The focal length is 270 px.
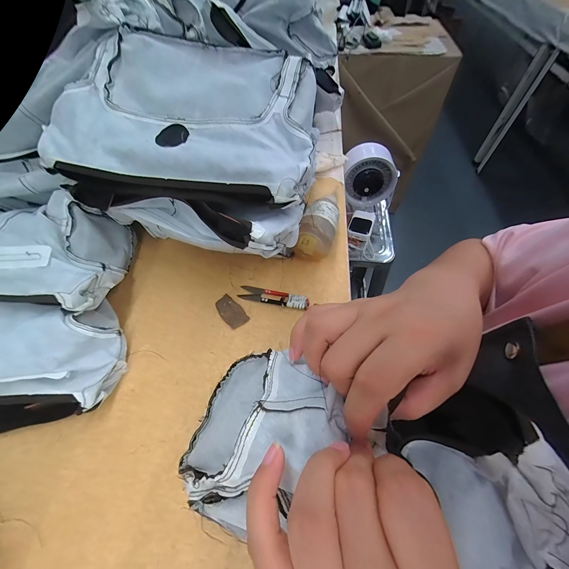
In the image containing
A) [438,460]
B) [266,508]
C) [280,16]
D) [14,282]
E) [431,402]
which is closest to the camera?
[266,508]

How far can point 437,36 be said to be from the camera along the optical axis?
1058 millimetres

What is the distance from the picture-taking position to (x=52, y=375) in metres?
0.29

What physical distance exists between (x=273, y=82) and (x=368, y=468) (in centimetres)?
37.8

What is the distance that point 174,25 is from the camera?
0.49 m

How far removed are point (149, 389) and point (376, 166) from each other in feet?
2.35

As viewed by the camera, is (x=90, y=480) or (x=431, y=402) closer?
(x=431, y=402)

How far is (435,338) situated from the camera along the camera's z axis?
143mm

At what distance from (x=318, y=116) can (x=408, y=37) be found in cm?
75.7

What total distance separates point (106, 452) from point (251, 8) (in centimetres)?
81.7

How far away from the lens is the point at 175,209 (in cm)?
35.3

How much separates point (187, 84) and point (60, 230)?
0.847 ft

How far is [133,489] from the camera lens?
0.901 feet

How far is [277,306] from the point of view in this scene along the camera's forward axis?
38.1 centimetres

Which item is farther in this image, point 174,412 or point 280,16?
point 280,16

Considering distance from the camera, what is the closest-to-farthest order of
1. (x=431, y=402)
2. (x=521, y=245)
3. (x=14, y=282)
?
(x=431, y=402)
(x=521, y=245)
(x=14, y=282)

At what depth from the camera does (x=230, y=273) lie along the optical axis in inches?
16.53

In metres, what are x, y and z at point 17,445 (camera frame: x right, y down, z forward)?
(-0.300, 0.180, 0.300)

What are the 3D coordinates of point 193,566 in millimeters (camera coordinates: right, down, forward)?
(-81, 253, 240)

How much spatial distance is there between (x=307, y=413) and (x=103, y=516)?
26.5 cm

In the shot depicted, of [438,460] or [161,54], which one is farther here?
[161,54]

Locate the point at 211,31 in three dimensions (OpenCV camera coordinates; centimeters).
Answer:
(-13.8, -47.8, 50.4)

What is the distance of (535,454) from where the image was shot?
14.8 cm
